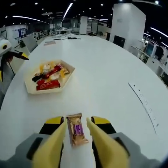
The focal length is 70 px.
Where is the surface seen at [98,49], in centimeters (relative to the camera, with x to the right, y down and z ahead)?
(13.8, -31.4, 62.2)

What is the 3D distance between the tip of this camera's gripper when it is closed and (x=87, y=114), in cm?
7.2

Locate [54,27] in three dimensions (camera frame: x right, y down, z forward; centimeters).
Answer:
(-232.5, -474.3, 448.7)

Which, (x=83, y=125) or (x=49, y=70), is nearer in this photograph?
(x=83, y=125)

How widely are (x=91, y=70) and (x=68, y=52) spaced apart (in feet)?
0.89

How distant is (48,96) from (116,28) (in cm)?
337.3

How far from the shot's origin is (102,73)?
1.122 feet

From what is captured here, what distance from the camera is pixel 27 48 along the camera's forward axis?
904mm

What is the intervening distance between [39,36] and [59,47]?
632.9 centimetres

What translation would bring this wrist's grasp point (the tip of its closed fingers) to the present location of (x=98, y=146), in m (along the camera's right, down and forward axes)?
(0.015, 0.005, -0.074)

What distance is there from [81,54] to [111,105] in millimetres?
404

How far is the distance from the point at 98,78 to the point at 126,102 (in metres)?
0.15

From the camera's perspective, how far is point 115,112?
20.3 centimetres

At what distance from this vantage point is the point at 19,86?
0.744 ft

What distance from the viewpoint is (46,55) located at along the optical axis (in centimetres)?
45.0

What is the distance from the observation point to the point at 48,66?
0.975 feet

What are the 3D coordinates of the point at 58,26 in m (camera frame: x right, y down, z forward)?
(-1.986, -4.821, 4.479)

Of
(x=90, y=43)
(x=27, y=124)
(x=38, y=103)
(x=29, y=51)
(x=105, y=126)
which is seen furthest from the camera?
(x=29, y=51)

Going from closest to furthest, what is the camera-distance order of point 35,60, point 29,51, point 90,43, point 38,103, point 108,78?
point 38,103 → point 108,78 → point 35,60 → point 90,43 → point 29,51

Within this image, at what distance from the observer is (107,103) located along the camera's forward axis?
22.4 cm

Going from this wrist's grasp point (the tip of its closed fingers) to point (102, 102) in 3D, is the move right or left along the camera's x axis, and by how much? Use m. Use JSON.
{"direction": "right", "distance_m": 0.056}

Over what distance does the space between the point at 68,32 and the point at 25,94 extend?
17.904ft

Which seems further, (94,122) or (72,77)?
(72,77)

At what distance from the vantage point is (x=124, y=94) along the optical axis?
0.862 ft

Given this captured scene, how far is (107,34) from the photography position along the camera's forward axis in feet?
9.35

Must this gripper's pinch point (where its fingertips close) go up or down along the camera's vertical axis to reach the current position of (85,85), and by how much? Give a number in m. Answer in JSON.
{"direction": "up", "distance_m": 0.052}

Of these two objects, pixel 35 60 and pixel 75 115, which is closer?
pixel 75 115
